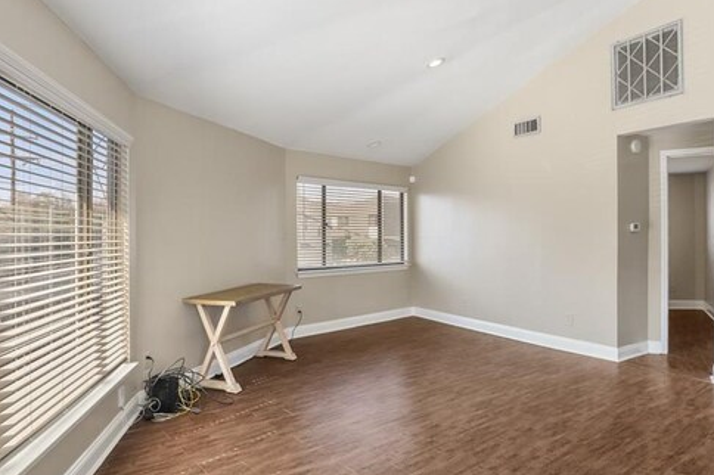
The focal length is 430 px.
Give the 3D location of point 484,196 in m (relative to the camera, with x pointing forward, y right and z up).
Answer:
(5.44, 1.63, 0.51)

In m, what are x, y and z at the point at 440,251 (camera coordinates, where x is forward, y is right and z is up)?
(6.12, 1.21, -0.21)

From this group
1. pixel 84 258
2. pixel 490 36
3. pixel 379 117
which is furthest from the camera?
pixel 379 117

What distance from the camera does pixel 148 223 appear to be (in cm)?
329

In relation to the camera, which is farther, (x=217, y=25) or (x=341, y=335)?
(x=341, y=335)

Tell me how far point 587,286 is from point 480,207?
1.65 metres

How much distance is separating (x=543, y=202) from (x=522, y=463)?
10.4ft

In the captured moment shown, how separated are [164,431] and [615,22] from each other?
5.24 m

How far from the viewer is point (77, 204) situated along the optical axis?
2.44 m

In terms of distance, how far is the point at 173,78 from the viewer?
3101mm

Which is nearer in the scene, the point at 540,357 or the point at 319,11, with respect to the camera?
the point at 319,11

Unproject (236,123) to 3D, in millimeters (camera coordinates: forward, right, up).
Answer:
(4153, -1148, 1090)

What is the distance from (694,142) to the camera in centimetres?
423

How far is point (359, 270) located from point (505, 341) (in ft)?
6.88

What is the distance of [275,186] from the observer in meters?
4.95

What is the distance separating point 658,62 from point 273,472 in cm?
459

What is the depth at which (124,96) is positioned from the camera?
301 centimetres

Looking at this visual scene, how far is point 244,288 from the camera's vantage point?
4116 millimetres

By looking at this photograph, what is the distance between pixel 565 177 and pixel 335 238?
113 inches

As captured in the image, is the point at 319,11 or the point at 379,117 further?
the point at 379,117

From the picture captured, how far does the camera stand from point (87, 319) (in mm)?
2466

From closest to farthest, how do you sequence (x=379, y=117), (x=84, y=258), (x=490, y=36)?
1. (x=84, y=258)
2. (x=490, y=36)
3. (x=379, y=117)

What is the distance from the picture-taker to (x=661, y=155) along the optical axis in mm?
4390
